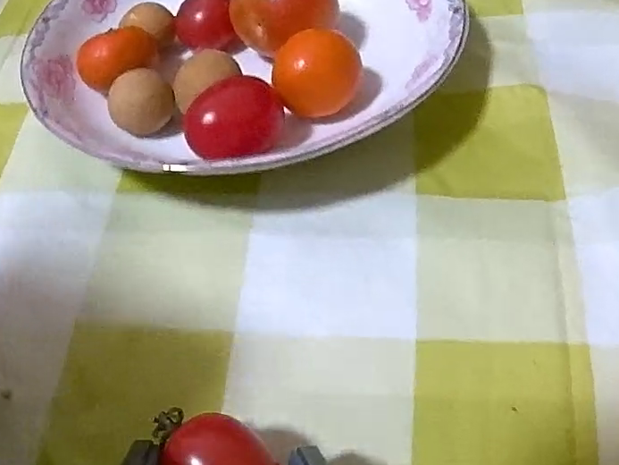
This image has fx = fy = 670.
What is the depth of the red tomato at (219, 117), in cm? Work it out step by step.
Physical size ≈ 3.5 cm
Opposite edges: (183, 122), (283, 111)
Size in pixels = √((283 − 183)² + (122 − 111)²) = 101 px
Depth = focal length × physical size ÷ size in pixels = 670 × 3.5 ÷ 101 = 23.2 cm
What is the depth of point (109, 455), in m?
0.200
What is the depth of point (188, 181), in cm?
25.2
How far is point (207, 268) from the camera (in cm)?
23.0
